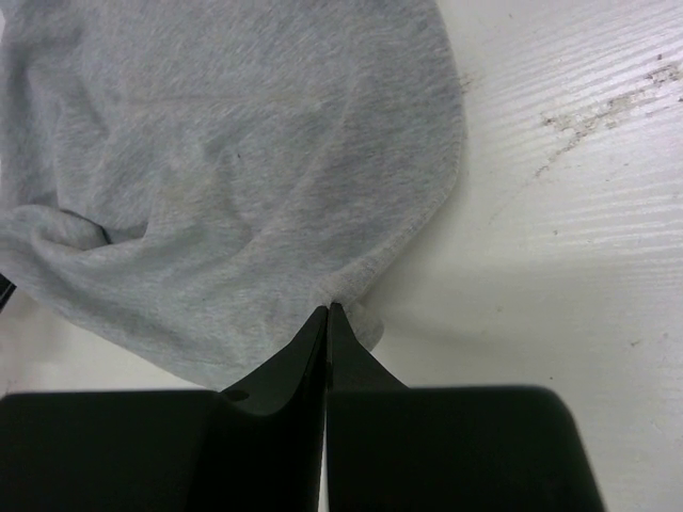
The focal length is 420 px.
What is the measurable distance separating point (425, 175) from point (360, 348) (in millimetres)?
101

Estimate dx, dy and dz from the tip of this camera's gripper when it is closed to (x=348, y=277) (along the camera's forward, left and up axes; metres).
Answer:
(0.043, -0.007, 0.011)

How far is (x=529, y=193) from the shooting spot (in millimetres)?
161

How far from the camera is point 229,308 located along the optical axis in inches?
9.42

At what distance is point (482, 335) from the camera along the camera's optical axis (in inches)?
6.96

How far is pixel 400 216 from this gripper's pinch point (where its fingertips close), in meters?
0.06

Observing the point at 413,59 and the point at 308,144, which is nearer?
the point at 413,59

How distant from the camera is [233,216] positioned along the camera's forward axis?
0.755ft

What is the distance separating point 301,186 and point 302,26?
0.08 m

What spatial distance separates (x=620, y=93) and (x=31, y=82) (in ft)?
1.21

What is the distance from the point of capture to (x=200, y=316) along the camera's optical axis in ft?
0.82

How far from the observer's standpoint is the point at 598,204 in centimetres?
15.1

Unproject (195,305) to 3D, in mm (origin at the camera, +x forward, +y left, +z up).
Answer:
(251, 88, -27)

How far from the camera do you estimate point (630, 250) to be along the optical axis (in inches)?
5.81

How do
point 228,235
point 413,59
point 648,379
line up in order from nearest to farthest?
point 648,379
point 413,59
point 228,235

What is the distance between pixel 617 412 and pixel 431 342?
0.07 metres

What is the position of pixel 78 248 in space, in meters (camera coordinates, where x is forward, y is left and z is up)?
(0.278, 0.177, 0.008)

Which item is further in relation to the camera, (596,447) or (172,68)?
(172,68)

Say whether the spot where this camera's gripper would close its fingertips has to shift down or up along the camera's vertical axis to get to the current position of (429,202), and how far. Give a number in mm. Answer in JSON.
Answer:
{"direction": "up", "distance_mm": 44}

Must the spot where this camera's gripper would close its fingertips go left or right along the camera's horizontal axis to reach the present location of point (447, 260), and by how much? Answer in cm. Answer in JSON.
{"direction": "right", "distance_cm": 5.0}

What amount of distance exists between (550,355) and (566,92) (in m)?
0.10

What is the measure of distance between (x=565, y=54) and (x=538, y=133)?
0.03 m

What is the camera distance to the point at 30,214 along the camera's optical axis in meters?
0.29

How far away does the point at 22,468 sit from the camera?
30mm

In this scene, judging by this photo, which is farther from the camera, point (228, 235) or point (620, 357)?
point (228, 235)

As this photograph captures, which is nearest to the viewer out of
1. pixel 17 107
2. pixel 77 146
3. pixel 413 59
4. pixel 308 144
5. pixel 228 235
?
pixel 413 59

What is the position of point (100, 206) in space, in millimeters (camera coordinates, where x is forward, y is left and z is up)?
(273, 159, 35)
